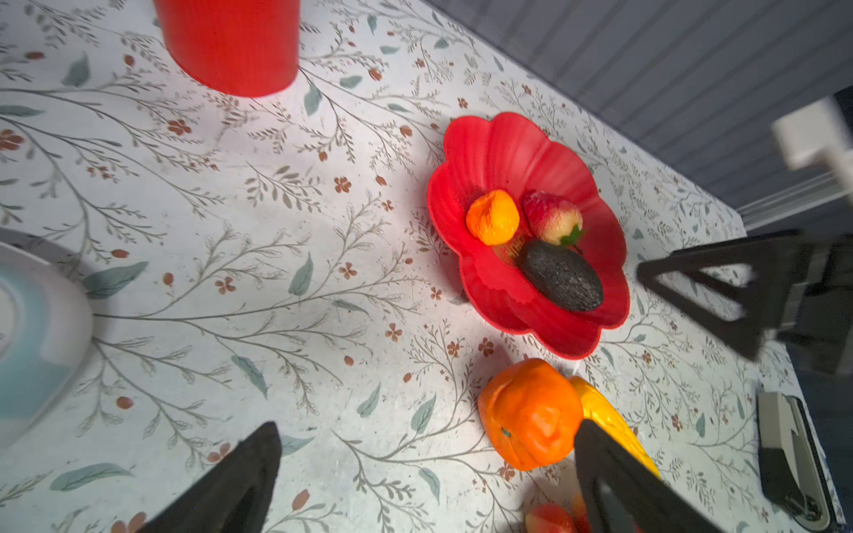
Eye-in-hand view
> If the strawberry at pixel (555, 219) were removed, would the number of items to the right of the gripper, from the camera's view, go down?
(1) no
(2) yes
(2) yes
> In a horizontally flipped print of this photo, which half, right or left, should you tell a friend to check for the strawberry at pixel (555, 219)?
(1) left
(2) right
(1) left
